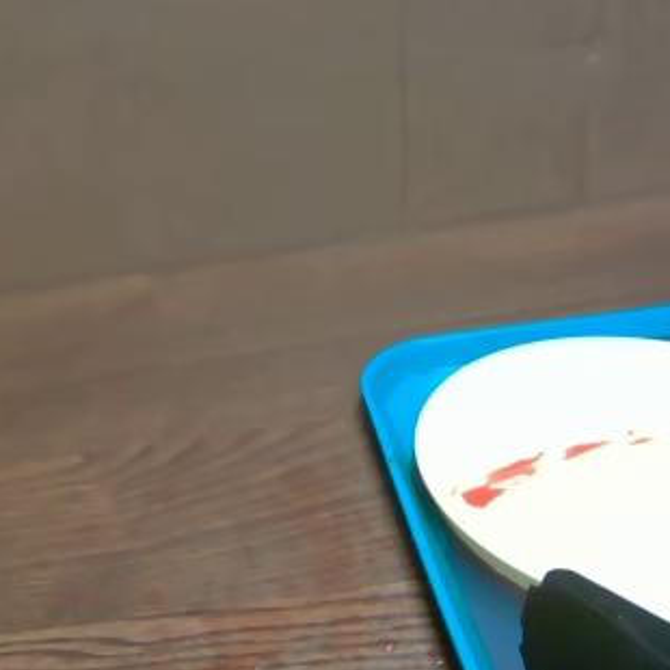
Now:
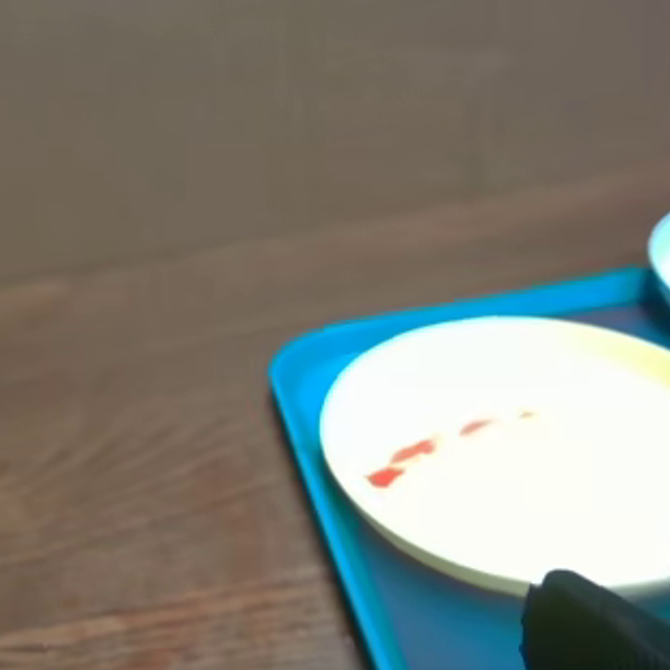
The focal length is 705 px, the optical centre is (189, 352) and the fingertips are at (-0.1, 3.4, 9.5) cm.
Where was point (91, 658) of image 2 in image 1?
[173, 656]
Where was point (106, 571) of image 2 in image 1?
[190, 571]
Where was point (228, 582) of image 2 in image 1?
[314, 592]
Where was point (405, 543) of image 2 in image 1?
[502, 565]
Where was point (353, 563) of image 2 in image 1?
[447, 582]
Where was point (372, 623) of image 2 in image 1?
[468, 646]
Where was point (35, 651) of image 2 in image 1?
[118, 645]
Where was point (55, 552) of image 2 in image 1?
[139, 547]
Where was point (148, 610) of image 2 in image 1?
[231, 614]
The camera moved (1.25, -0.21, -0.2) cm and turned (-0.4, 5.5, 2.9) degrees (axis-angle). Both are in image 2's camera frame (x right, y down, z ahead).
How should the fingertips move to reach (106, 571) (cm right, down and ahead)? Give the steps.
Same point in image 1: (190, 571)
Lens distortion: small
Without the rotation = (190, 571) rotated by (0.4, -5.5, -2.9) degrees = (133, 568)
Parallax in x = 133 - 106 = 27 px
Pixels from centre = 133 - 189 = -56 px
Depth = (focal length * move right - pixels from centre * move ahead) / parallax = (705 * 1.25 - (-56) * (-0.2)) / 27 = (881.25 - 11.2) / 27 = 870.05 / 27 = 32.2 cm
Right of the camera = (x - centre x) * depth / focal length = (106 - 189) * 32.2 / 705 = -3.8 cm
Down from the camera = (y - centre y) * depth / focal length = (571 - 352) * 32.2 / 705 = 10.0 cm
Offset = (right, down, depth) - fingertips = (-3.8, 10.0, 32.2) - (-0.1, 3.4, 9.5) = (-3.7, 6.6, 22.7) cm
Would closing now pinch that exact spot? no
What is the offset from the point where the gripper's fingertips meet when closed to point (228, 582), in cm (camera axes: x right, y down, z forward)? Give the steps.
Same point in image 1: (314, 592)
Lens distortion: small
Without the rotation = (314, 592) rotated by (0.4, -5.5, -2.9) degrees = (257, 579)
Parallax in x = 257 - 228 = 29 px
Pixels from centre = 257 - 189 = 68 px
Depth = (focal length * move right - pixels from centre * move ahead) / parallax = (705 * 1.25 - 68 * (-0.2)) / 29 = (881.25 - (-13.6)) / 29 = 894.85 / 29 = 30.9 cm
Right of the camera = (x - centre x) * depth / focal length = (228 - 189) * 30.9 / 705 = 1.7 cm
Down from the camera = (y - centre y) * depth / focal length = (582 - 352) * 30.9 / 705 = 10.1 cm
Offset = (right, down, depth) - fingertips = (1.7, 10.1, 30.9) - (-0.1, 3.4, 9.5) = (1.8, 6.7, 21.4) cm
Would closing now pinch that exact spot? no
